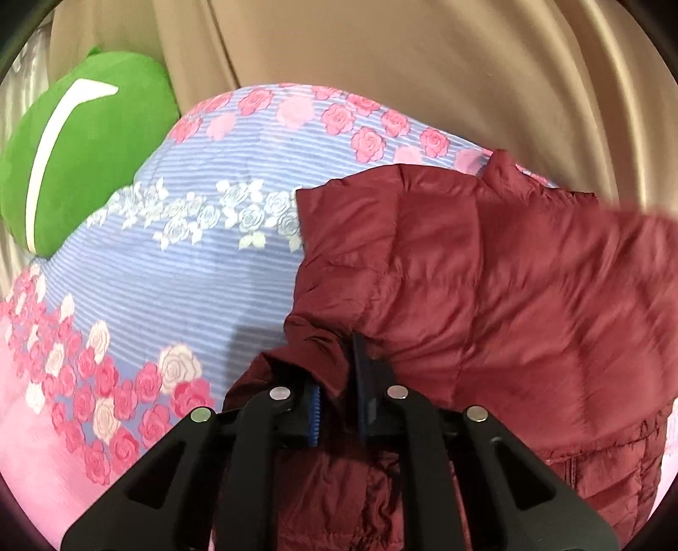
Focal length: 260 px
Please tell me the depth of the point at (416, 413) as seen from the camera. A rough figure will do. Tell me briefly. 6 cm or so.
How far off is the dark red quilted puffer jacket at (487, 271) from whoever took this picture? A rough figure will do. Tell me briefly. Looks like 16 cm.
Camera distance of the point at (327, 131)? A rough figure will do. Tell me briefly. The point at (327, 131) sits about 21 cm away.
The point at (421, 350) — depth? A rough figure will do. Tell me briefly. It's about 13 cm away.
